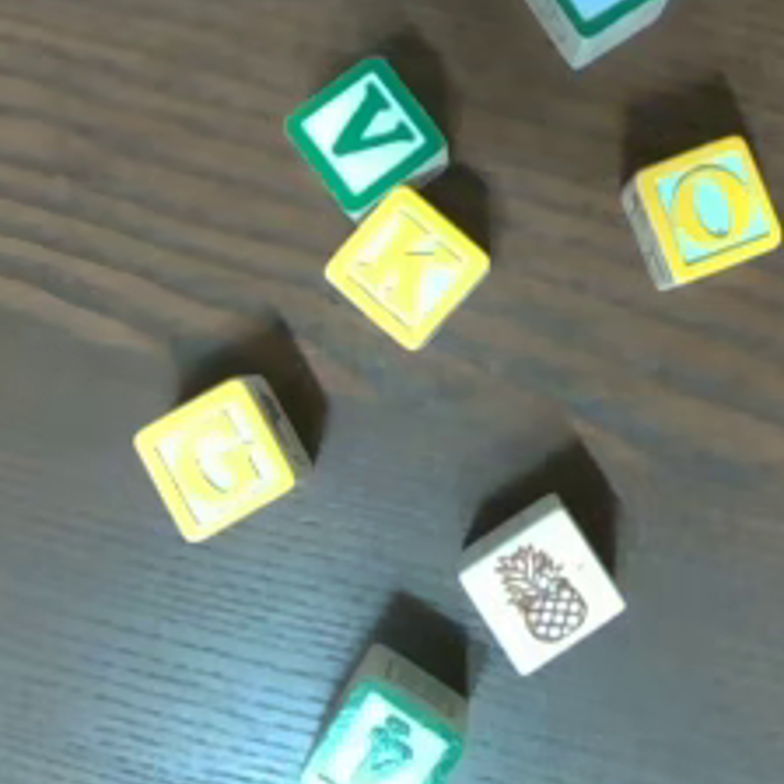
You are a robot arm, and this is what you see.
Q: If a tracker's offset is estimated x minus true x (rightward positive), and it put the estimate on the yellow cube at x=407, y=264 when the truth was the pineapple block at x=533, y=575, is the offset positive or negative?
A: Negative
Q: If you're looking at the yellow cube at x=407, y=264 in the image and want to look at the pineapple block at x=533, y=575 next, which way do you shift your gaze, right or left?
A: Right
Q: Suppose the wrist-camera picture is spun 180 degrees. Of the yellow cube at x=407, y=264 or the pineapple block at x=533, y=575, which ends up closer to the image's bottom?
A: The yellow cube
